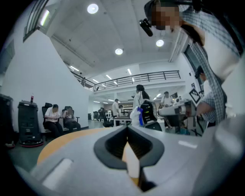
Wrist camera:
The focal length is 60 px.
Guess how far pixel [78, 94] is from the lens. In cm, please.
204
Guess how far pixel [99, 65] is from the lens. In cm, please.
395
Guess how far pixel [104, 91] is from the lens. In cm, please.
371
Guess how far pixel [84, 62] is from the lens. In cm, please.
342
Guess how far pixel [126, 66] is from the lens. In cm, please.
353
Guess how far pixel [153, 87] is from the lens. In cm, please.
287
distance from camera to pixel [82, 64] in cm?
354
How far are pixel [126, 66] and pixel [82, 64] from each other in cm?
343
